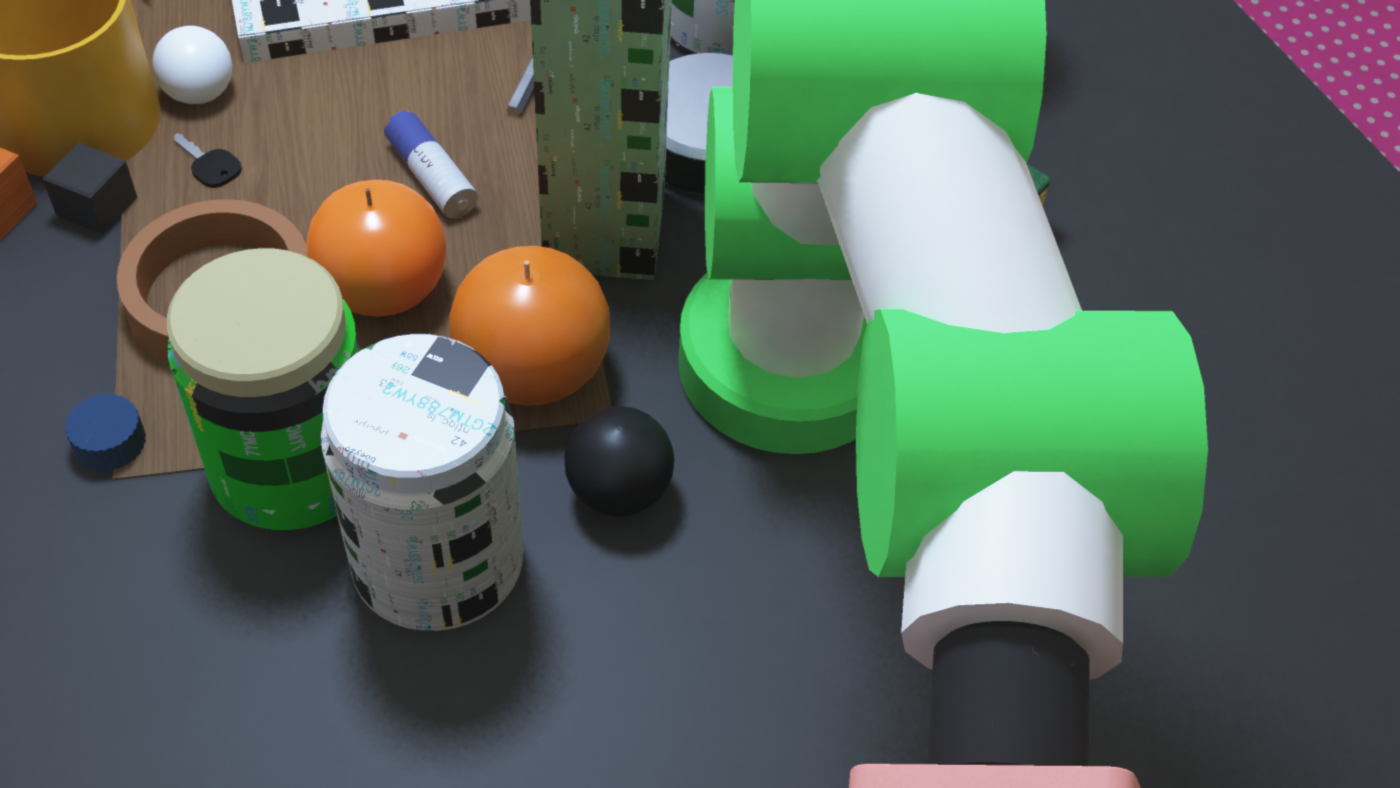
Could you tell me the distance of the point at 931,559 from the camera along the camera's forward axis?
50.0 cm

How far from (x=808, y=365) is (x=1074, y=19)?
1.184ft

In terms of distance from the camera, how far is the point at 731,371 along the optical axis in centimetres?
81.7

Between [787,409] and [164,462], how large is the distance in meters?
0.299

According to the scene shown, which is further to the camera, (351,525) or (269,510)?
(269,510)

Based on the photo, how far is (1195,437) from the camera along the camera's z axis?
0.500 metres

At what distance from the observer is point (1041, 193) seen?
0.898 meters

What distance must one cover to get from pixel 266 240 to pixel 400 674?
0.865ft

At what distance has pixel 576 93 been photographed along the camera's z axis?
0.792 meters

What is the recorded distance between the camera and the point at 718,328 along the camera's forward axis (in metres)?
0.833

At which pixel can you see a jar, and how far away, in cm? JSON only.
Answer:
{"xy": [261, 380], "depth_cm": 70.1}

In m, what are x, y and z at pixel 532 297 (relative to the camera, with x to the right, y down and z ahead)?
(-0.078, -0.045, 0.791)

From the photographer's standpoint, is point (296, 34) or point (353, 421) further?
point (296, 34)

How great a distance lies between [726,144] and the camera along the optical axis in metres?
0.716

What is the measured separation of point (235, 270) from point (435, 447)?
0.443ft

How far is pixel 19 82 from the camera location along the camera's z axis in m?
0.865

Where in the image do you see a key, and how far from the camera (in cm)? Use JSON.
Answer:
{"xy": [211, 164], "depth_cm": 92.7}

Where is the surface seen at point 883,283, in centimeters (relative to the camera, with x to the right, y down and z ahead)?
(5.8, -3.5, 53.4)
